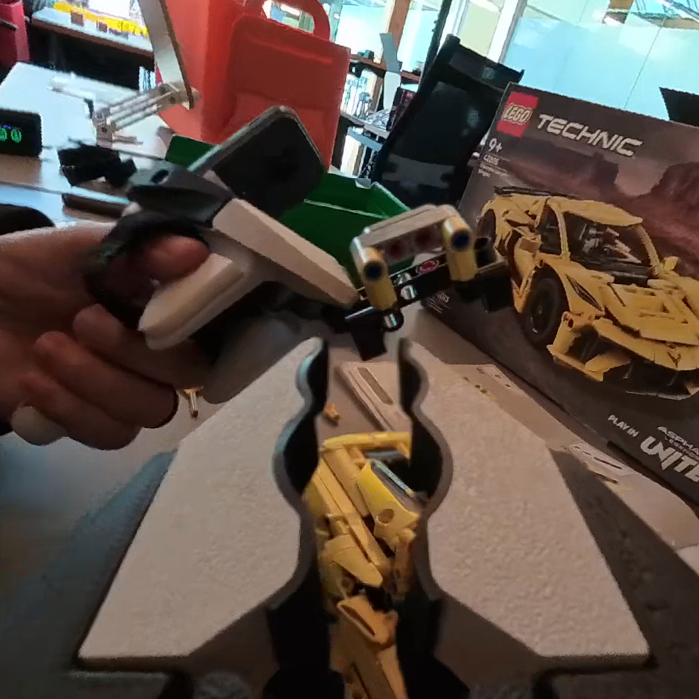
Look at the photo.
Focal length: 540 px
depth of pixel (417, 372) 11.8cm
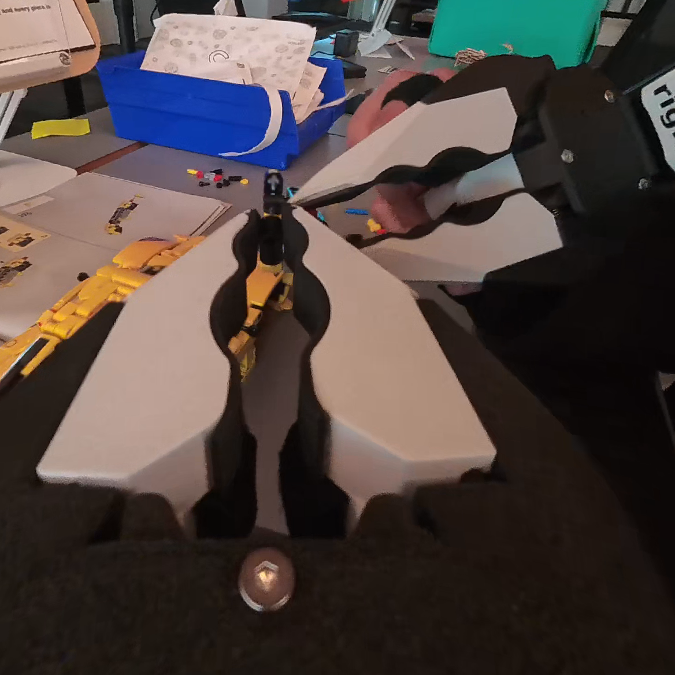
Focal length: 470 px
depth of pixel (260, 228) 13.4cm
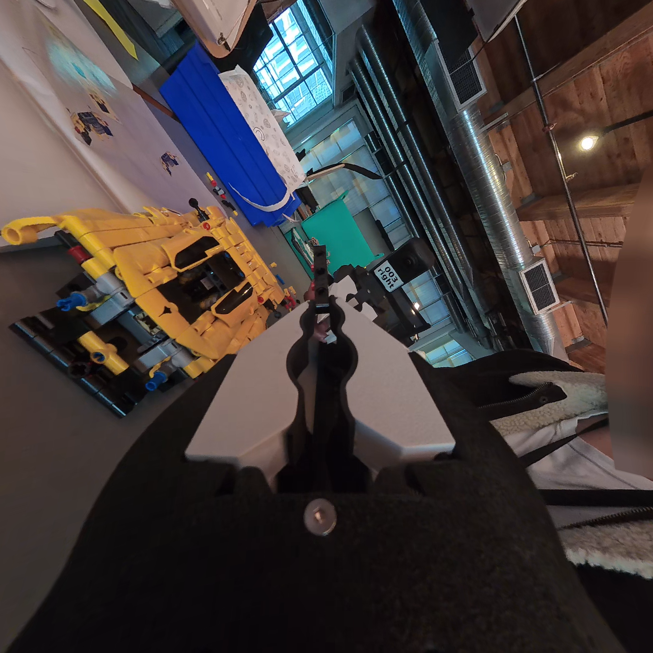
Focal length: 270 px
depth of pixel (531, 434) 36.1cm
